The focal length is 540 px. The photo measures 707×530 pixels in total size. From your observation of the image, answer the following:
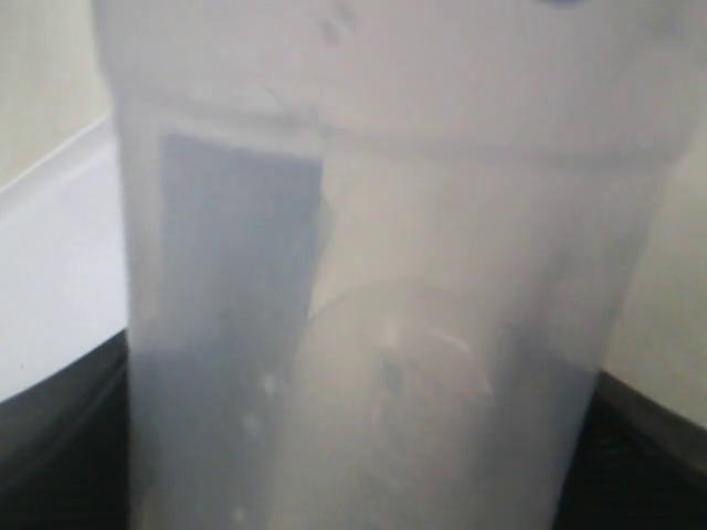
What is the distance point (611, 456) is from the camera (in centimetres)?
8.6

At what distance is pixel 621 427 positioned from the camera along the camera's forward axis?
0.275 feet
